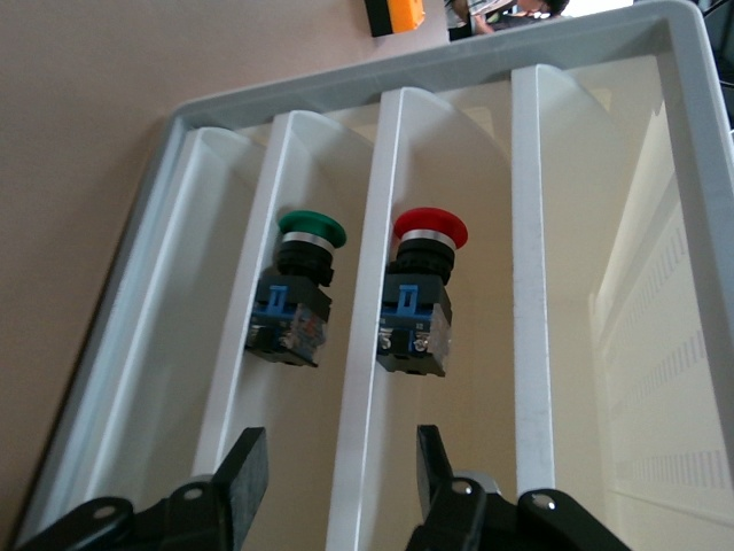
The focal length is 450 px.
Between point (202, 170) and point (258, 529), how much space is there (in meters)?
0.20

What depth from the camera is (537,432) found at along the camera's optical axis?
0.15 m

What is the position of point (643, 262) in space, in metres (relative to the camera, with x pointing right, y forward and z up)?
(0.176, 0.284, 0.012)

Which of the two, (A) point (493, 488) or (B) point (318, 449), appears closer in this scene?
(A) point (493, 488)

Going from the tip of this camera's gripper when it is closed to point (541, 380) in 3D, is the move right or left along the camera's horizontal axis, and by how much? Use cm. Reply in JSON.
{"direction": "right", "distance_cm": 7.0}

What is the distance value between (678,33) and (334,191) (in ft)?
0.61

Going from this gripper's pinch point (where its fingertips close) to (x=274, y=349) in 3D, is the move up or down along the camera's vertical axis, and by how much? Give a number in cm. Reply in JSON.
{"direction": "up", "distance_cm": 3.1}

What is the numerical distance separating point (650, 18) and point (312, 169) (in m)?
0.18

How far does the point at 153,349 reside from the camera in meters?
0.23

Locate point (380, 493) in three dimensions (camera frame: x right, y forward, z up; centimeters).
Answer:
(0.4, 18.8, -9.0)

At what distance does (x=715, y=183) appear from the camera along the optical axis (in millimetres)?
158

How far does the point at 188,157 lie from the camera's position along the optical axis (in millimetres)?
262

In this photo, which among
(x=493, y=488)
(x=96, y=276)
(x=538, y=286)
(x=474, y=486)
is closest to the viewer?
(x=474, y=486)

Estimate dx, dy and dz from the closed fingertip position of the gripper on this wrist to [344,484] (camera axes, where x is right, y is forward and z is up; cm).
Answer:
(0.1, 0.2, -1.5)

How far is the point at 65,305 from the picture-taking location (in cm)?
21.9

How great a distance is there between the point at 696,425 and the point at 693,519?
54 millimetres

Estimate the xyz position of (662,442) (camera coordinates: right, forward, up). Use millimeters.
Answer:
(180, 271, -100)

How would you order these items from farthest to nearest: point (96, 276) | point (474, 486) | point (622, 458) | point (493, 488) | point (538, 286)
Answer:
1. point (622, 458)
2. point (96, 276)
3. point (538, 286)
4. point (493, 488)
5. point (474, 486)

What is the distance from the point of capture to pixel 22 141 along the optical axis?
0.661 feet

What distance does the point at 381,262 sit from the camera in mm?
202

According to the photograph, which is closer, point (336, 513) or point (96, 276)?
point (336, 513)

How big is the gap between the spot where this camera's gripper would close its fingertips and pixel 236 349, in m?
0.07

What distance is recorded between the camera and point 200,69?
12.16 inches

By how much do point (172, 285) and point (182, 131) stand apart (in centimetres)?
9.8

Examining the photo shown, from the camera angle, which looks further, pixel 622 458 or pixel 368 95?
pixel 622 458

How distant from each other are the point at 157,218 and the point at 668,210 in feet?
0.91

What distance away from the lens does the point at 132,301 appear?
0.23 metres
